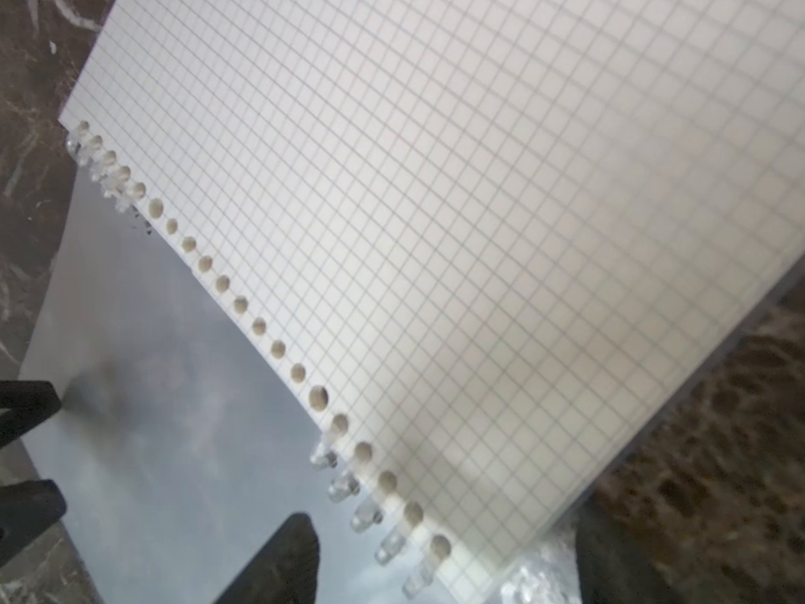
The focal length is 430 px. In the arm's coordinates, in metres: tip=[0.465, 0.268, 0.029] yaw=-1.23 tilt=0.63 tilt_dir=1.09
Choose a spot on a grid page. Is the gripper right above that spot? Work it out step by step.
Grid page: pixel (497, 211)
Where the gripper would land: (469, 510)
Offset right in the picture ≈ 0.008 m
Offset up in the picture ≈ 0.067 m
Picture right, in the arm's axes = (cos(yaw), sin(yaw)) = (cos(-1.23), sin(-1.23)) = (0.334, -0.942)
Picture up, in the arm's axes = (-sin(yaw), cos(yaw)) = (0.942, 0.334)
Move = offset right × picture right + offset up × picture up = 0.008 × (0.334, -0.942) + 0.067 × (0.942, 0.334) = (0.066, 0.015) m
Goal = tip + move = (0.465, 0.268) + (0.066, 0.015) = (0.531, 0.283) m
Length of the move = √(0.066² + 0.015²) = 0.068 m
Lined up (within 0.02 m)? 0.068 ≥ 0.02, so no
